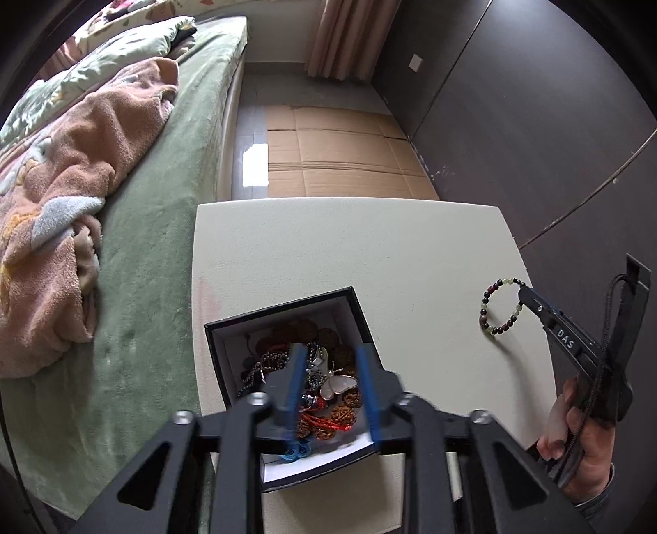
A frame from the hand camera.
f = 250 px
Give the depth of point (198, 261) relative to the camera.
Answer: Around 21.1 cm
Give the depth of point (255, 465) relative to the camera.
Answer: Around 5.2 cm
Give the depth of point (202, 217) relative to the camera.
Answer: Around 22.8 cm
Give the depth of point (353, 363) relative to the camera.
Answer: Around 18.5 cm
Give the depth of point (120, 245) relative to the camera.
Answer: Around 19.5 cm
Give the depth of point (312, 128) relative to the camera.
Answer: Around 95.7 cm
